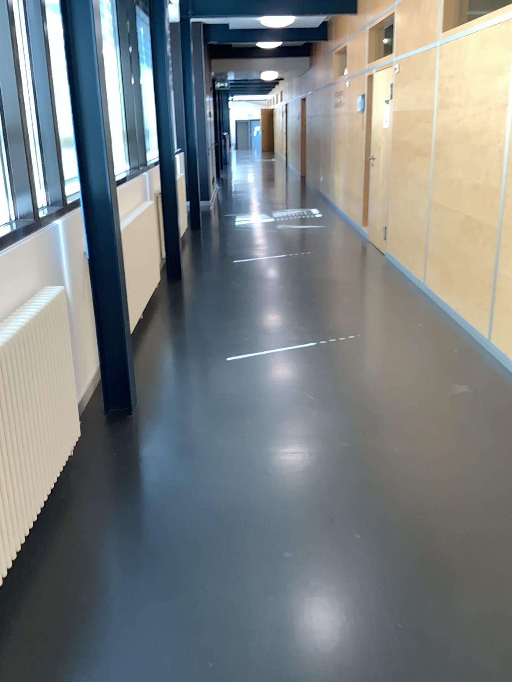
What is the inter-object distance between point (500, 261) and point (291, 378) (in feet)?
5.13

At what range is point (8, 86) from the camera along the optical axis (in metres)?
2.81

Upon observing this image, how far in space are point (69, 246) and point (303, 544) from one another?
6.39ft

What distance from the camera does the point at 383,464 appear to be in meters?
3.04

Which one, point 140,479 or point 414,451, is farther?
point 414,451

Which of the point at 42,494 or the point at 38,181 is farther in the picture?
the point at 38,181

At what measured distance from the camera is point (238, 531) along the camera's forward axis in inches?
101

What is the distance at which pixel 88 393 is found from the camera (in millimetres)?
3507

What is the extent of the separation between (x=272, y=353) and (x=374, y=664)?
2673 mm

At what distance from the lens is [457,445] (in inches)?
126

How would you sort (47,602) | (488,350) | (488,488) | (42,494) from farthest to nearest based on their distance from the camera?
(488,350) > (488,488) > (42,494) > (47,602)

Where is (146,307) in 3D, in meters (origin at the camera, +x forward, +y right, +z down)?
(4.94, -0.83, -0.25)

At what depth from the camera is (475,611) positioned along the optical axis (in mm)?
2133

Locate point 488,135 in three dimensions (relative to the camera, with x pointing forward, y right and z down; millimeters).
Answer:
(4310, 1519, -1349)

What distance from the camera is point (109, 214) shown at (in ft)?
11.1

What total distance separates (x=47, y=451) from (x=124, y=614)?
78cm

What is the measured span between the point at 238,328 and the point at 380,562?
2.79 meters

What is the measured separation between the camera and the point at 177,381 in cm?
404

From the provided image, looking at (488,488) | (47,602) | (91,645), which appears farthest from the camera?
(488,488)

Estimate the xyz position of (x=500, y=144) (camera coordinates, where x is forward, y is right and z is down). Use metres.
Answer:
(4.12, 1.53, -1.23)

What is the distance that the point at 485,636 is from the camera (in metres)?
2.04

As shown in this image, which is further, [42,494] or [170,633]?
[42,494]

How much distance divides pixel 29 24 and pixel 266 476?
7.28 feet
